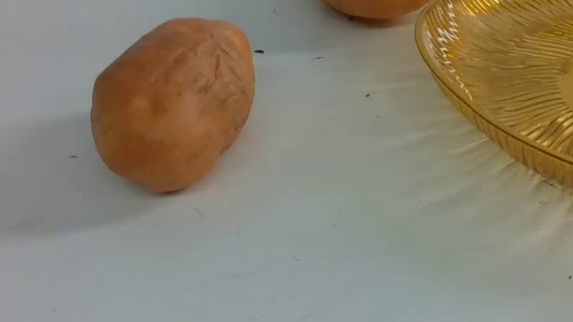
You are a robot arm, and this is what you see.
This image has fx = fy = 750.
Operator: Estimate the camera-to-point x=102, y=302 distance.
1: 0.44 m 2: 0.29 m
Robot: 2
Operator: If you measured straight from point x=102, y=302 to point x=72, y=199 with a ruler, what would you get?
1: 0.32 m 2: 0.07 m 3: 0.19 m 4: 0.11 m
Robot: 2
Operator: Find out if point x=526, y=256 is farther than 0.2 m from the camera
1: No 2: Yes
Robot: 2
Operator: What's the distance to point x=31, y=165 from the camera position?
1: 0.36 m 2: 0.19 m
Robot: 1
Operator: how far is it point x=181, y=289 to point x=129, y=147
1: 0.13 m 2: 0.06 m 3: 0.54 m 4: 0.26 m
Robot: 2
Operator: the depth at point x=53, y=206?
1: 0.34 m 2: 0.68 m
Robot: 1
